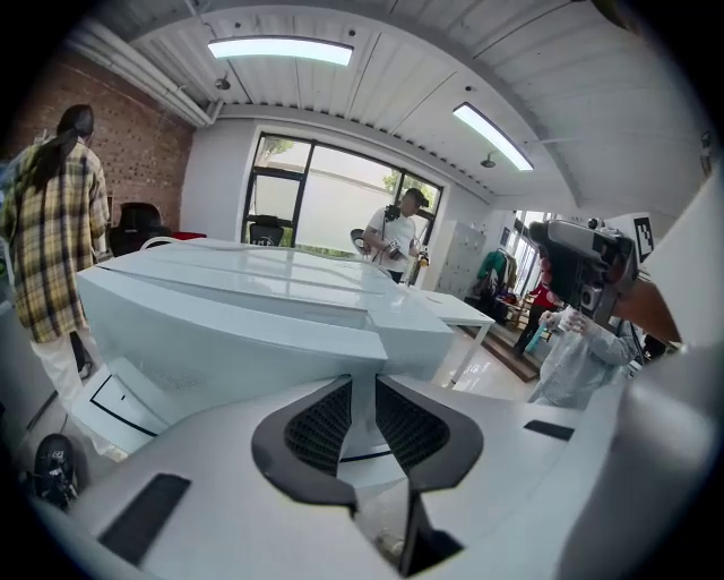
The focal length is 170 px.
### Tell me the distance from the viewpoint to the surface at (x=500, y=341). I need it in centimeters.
I'd estimate 259.7 centimeters.

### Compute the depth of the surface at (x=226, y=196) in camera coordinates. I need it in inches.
Approximately 83.1 inches.

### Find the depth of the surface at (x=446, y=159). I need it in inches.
97.6 inches, roughly.

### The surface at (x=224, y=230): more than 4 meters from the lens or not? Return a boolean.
false

